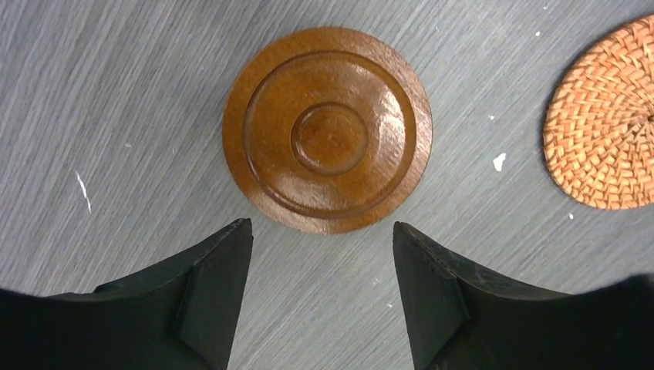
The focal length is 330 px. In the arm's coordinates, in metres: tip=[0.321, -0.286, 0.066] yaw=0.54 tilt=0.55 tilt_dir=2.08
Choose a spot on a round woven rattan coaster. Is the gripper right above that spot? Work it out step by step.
Round woven rattan coaster: pixel (598, 131)
Spot straight below the gripper: (321, 196)
Gap right in the image ≈ 0.152 m
Gap up in the image ≈ 0.036 m
Image right, in the arm's axes = (cos(yaw), sin(yaw)) = (cos(0.54), sin(0.54)) = (0.858, 0.514)
Image up, in the arm's axes = (-sin(yaw), cos(yaw)) = (-0.514, 0.858)
Move = gap right * image right + gap up * image up = 0.152 * (0.858, 0.514) + 0.036 * (-0.514, 0.858) = (0.112, 0.109) m
New position = tip + move = (0.321, -0.286) + (0.112, 0.109) = (0.433, -0.177) m
Distance to move = sqrt(0.112^2 + 0.109^2) = 0.156 m
Lined up (within 0.02 m)? 0.156 >= 0.02, so no
